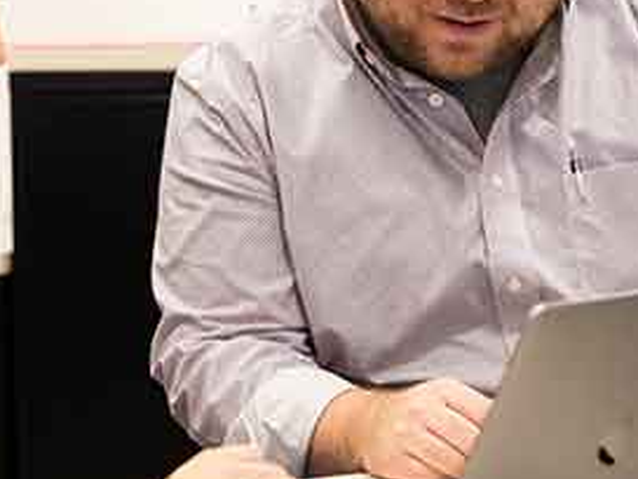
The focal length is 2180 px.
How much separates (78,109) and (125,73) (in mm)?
89

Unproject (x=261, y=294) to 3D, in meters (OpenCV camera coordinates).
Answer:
(-0.06, 0.06, 2.23)

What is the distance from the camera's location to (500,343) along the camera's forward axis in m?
2.25

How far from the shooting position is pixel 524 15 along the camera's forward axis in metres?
2.23

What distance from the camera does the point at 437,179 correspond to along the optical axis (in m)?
2.26

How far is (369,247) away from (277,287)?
4.0 inches

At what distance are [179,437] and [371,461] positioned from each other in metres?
1.35

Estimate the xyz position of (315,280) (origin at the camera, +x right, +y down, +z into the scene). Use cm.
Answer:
(0, 4, 226)

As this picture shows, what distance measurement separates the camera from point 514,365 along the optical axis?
123 cm

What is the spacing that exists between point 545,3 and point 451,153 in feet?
0.60

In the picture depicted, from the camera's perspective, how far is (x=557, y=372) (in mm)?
1273

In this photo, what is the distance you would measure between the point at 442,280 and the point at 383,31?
10.7 inches

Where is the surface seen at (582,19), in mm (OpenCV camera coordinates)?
(283, -235, 2339)

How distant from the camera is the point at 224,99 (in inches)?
91.2

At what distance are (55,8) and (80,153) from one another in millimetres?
547

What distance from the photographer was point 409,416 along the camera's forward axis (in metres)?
1.79

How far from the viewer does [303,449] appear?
1.96 metres

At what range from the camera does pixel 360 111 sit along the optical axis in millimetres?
2282
